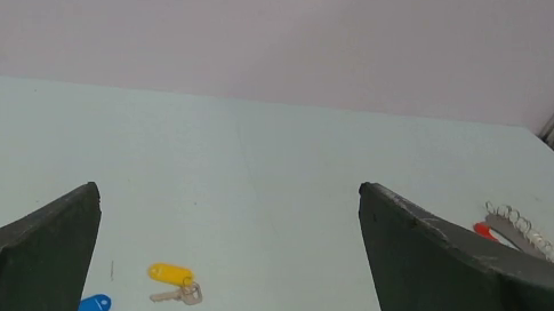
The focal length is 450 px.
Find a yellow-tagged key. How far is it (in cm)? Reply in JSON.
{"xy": [171, 274], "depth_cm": 47.3}
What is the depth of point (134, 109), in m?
0.72
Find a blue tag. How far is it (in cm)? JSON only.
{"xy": [97, 304], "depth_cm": 42.9}
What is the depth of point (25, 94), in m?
0.70
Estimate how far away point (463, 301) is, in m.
0.08
